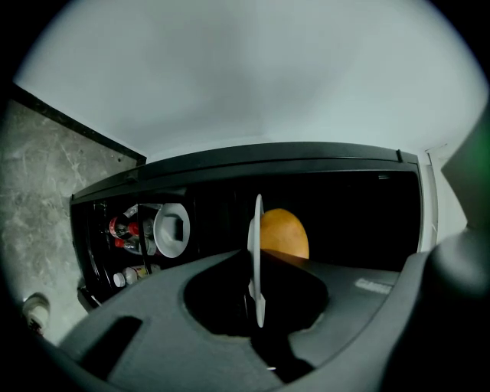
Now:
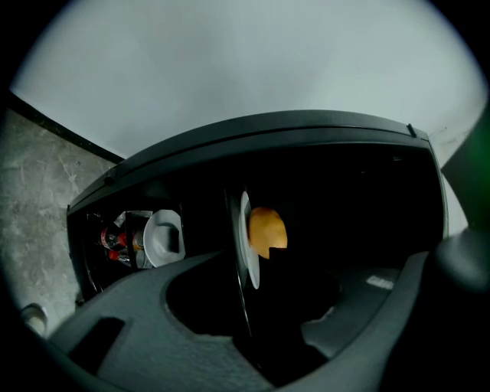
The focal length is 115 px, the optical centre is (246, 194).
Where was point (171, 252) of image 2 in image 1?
[177, 240]
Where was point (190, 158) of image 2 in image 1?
[212, 175]
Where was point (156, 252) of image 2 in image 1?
[164, 240]
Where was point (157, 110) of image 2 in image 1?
[164, 104]
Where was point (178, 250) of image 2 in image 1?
[182, 239]
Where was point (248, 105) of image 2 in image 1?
[254, 106]
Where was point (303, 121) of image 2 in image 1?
[300, 153]
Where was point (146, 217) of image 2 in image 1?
[156, 209]
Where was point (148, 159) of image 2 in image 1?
[174, 169]
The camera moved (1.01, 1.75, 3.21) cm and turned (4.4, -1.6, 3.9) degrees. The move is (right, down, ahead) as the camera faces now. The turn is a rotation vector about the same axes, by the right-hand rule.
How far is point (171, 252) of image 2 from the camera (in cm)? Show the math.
Match in image 1: (177, 240)
Lens distortion: too large to triangulate
Estimated depth ≈ 22.8 cm
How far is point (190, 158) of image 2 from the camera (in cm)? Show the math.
Match in image 1: (212, 175)
Lens distortion: too large to triangulate
Estimated depth ≈ 7.5 cm
